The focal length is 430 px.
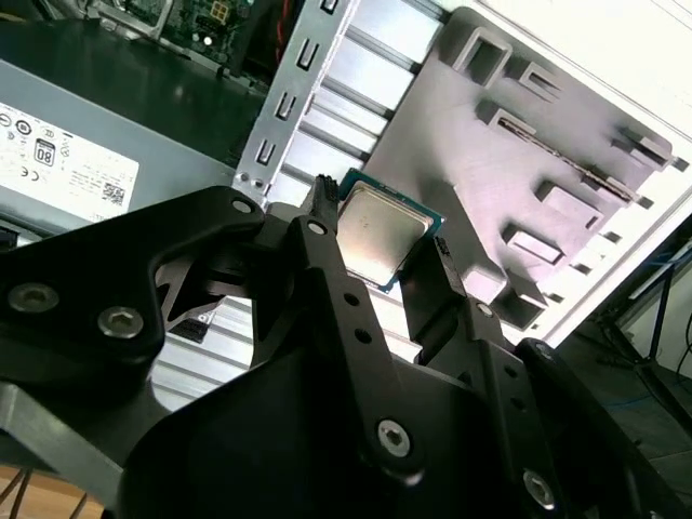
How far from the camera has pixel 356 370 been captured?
0.071m

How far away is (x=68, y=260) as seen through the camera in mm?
71

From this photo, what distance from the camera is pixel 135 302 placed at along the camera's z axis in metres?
0.069

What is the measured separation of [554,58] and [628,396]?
178.2cm

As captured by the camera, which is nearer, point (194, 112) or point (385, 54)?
point (194, 112)

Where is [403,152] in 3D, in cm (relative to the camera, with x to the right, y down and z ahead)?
(4.9, -8.6, 35.3)

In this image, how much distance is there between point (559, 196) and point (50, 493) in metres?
0.784

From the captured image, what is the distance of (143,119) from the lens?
200 millimetres

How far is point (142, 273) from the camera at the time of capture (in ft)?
0.248

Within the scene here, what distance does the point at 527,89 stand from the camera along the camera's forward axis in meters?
0.324

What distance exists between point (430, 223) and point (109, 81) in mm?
183

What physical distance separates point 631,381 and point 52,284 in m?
1.971

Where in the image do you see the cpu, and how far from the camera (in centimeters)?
[377, 234], 14.5 centimeters

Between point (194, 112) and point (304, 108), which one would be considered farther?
point (194, 112)

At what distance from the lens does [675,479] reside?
196.7 cm

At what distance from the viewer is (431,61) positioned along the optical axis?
0.318 meters

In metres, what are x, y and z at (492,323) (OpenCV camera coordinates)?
(0.040, 0.018, 0.116)

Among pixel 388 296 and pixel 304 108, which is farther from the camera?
pixel 388 296
